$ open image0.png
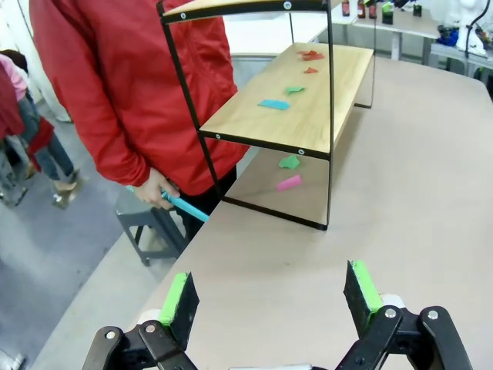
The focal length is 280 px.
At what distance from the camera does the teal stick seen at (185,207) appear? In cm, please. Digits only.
70.7
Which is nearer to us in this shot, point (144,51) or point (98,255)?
point (144,51)
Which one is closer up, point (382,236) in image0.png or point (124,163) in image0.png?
point (382,236) in image0.png
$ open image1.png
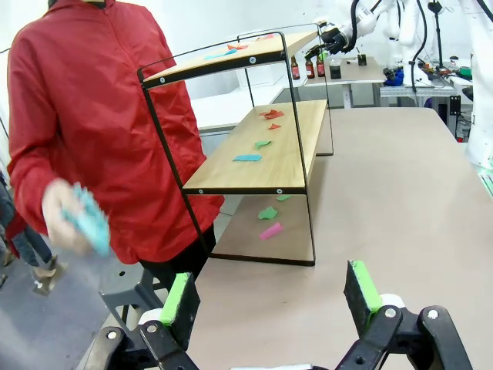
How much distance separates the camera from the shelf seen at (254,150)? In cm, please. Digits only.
49.8
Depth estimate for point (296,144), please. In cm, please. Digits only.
48.0
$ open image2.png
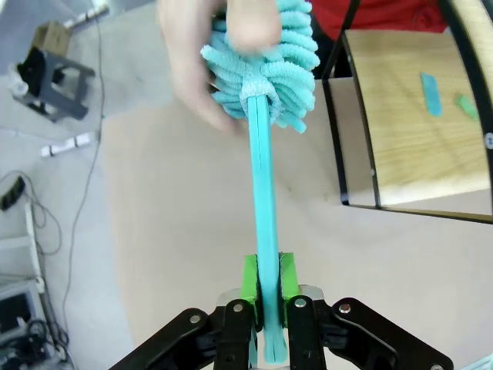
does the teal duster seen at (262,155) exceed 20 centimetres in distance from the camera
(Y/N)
N.
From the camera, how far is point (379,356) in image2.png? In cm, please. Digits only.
7.8
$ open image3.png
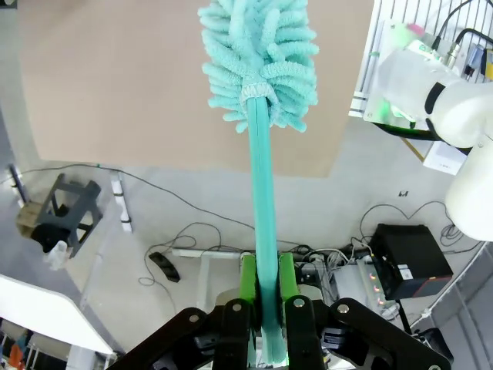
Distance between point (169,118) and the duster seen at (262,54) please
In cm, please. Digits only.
34.6
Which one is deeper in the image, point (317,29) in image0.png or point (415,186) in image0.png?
point (317,29) in image0.png
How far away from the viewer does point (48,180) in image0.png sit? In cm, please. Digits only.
236.1
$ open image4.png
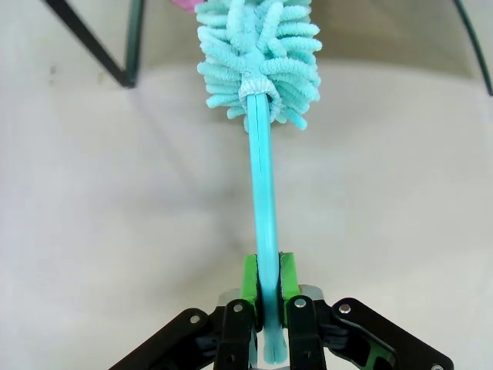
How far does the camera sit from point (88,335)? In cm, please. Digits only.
19.6
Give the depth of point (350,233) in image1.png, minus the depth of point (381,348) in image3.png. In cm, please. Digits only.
41.8
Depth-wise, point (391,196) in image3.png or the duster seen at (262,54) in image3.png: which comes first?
duster seen at (262,54) in image3.png
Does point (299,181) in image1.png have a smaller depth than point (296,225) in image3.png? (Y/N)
Y.
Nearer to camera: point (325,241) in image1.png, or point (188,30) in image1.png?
point (325,241) in image1.png
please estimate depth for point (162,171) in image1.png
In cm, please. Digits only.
59.8
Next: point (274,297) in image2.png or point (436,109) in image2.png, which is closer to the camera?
point (274,297) in image2.png
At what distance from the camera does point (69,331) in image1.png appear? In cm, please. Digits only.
141.0
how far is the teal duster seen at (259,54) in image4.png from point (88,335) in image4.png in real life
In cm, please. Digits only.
25.5
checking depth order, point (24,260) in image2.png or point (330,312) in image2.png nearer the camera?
point (330,312) in image2.png
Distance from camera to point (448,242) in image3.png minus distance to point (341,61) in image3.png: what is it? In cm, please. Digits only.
158.4
